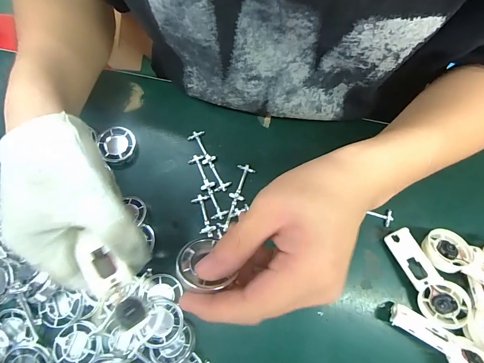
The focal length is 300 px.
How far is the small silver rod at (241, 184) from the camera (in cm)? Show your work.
Edges: (248, 164), (229, 196)
Physical size: about 3.9 cm
Apparent size = sqrt((248 - 229)^2 + (196 - 164)^2) = 37 px
Distance = focal length * physical size / apparent size = 300 * 3.9 / 37 = 31.6 cm
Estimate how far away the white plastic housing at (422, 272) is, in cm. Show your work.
Edges: (384, 237), (465, 325)
Physical size: about 11.0 cm
Apparent size = sqrt((465 - 384)^2 + (325 - 237)^2) = 120 px
Distance = focal length * physical size / apparent size = 300 * 11.0 / 120 = 27.5 cm
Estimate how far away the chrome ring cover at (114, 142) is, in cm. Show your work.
Edges: (97, 143), (136, 143)
Physical size: about 4.1 cm
Apparent size = 136 - 97 = 39 px
Distance = focal length * physical size / apparent size = 300 * 4.1 / 39 = 31.5 cm
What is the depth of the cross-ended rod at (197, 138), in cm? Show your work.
Edges: (193, 131), (213, 161)
Physical size: about 3.8 cm
Apparent size = sqrt((213 - 193)^2 + (161 - 131)^2) = 36 px
Distance = focal length * physical size / apparent size = 300 * 3.8 / 36 = 31.7 cm
